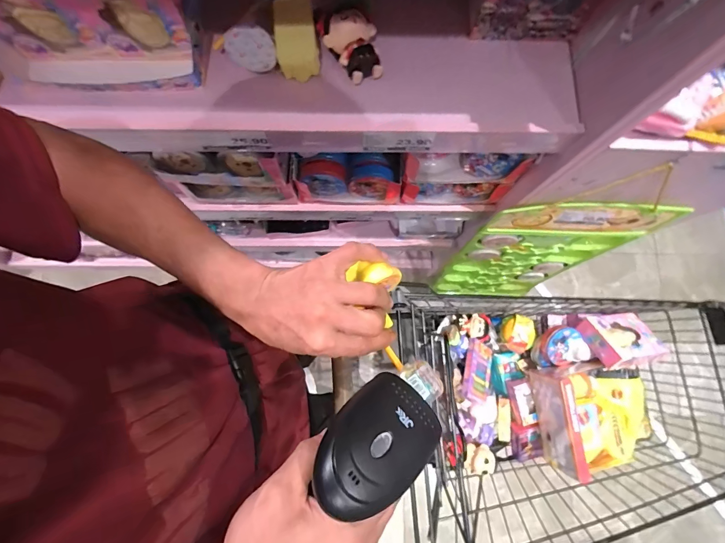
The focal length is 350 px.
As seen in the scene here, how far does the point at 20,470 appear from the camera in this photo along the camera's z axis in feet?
0.626

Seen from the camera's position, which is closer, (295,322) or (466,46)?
(295,322)

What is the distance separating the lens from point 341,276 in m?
0.298

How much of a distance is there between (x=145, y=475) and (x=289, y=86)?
0.446 m

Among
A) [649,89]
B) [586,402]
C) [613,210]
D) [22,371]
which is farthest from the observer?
[586,402]

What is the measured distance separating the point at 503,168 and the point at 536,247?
0.283 m

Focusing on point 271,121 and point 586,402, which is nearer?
point 271,121

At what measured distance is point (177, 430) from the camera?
0.288m

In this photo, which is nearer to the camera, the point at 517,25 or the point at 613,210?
the point at 517,25

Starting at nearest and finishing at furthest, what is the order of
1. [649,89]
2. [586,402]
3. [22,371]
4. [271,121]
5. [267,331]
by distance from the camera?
[22,371] → [267,331] → [649,89] → [271,121] → [586,402]

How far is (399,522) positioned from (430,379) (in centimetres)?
128.5

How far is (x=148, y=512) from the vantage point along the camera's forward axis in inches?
9.73

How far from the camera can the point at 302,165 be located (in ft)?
2.128

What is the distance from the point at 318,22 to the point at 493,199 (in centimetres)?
45.0

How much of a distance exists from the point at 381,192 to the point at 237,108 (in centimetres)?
31.0

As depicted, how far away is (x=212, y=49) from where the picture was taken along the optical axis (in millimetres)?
457

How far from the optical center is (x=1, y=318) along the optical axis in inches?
8.17

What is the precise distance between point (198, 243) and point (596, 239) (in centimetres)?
75.9

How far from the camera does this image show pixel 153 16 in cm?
39.4

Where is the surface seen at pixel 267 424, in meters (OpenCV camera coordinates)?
(-0.113, 0.182, 0.413)

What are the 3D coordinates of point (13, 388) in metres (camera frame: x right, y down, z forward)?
(-0.198, 0.066, 0.197)

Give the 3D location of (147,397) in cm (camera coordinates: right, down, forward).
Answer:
(-17.3, 10.1, 27.9)

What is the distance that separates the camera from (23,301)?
0.229 meters
